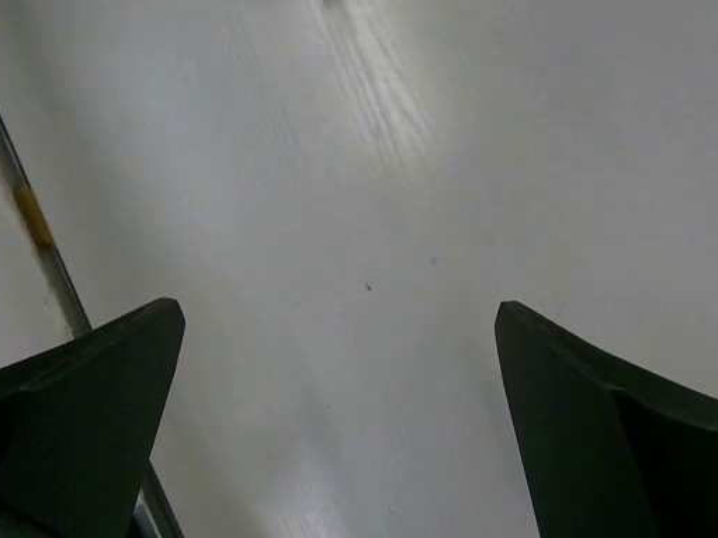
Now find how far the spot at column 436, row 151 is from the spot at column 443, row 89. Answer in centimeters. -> 3.3
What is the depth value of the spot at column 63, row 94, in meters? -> 0.309
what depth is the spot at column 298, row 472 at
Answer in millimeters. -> 314
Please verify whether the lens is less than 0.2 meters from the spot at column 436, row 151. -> no
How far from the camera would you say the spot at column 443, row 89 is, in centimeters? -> 28.9
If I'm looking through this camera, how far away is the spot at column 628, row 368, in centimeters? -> 9.8
